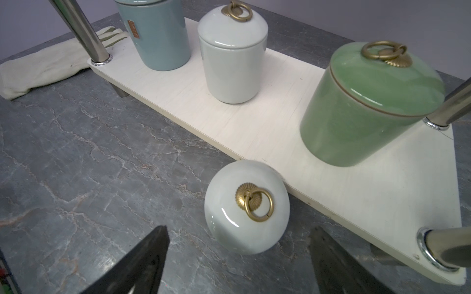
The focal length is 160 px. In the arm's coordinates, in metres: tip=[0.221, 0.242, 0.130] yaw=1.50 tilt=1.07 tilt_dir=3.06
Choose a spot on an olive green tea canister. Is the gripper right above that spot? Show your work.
Olive green tea canister: pixel (378, 90)
Where the gripper would land: (237, 243)
Offset right in the picture ≈ 0.097 m
Offset up in the picture ≈ 0.081 m
Picture right, in the arm's axes = (cos(yaw), sin(yaw)) = (cos(1.50), sin(1.50)) = (0.071, 0.997)
Picture up, in the arm's axes = (-sin(yaw), cos(yaw)) = (-0.997, 0.071)
Move = offset right · picture right + offset up · picture up = 0.097 · (0.071, 0.997) + 0.081 · (-0.997, 0.071) = (-0.074, 0.102) m
New position = tip + move = (0.221, 0.242) + (-0.074, 0.102) = (0.147, 0.344) m
Length of the move = √((-0.074)² + 0.102²) = 0.126 m
Lined up (within 0.02 m)? 0.126 ≥ 0.02, so no
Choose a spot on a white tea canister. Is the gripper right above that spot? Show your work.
White tea canister: pixel (246, 199)
Where the gripper would land: (237, 243)
Offset right in the picture ≈ 0.007 m
Offset up in the picture ≈ 0.028 m
Picture right, in the arm's axes = (cos(yaw), sin(yaw)) = (cos(1.50), sin(1.50)) = (0.071, 0.997)
Picture up, in the arm's axes = (-sin(yaw), cos(yaw)) = (-0.997, 0.071)
Move = offset right · picture right + offset up · picture up = 0.007 · (0.071, 0.997) + 0.028 · (-0.997, 0.071) = (-0.027, 0.009) m
New position = tip + move = (0.221, 0.242) + (-0.027, 0.009) = (0.194, 0.251) m
Length of the move = √((-0.027)² + 0.009²) = 0.028 m
Lined up (within 0.02 m)? 0.028 ≥ 0.02, so no
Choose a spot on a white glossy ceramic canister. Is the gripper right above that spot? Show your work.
White glossy ceramic canister: pixel (233, 40)
Where the gripper would land: (237, 243)
Offset right in the picture ≈ -0.005 m
Offset up in the picture ≈ 0.153 m
Picture right, in the arm's axes = (cos(yaw), sin(yaw)) = (cos(1.50), sin(1.50)) = (0.071, 0.997)
Picture up, in the arm's axes = (-sin(yaw), cos(yaw)) = (-0.997, 0.071)
Move = offset right · picture right + offset up · picture up = -0.005 · (0.071, 0.997) + 0.153 · (-0.997, 0.071) = (-0.153, 0.006) m
New position = tip + move = (0.221, 0.242) + (-0.153, 0.006) = (0.068, 0.248) m
Length of the move = √((-0.153)² + 0.006²) = 0.153 m
Lined up (within 0.02 m)? 0.153 ≥ 0.02, so no
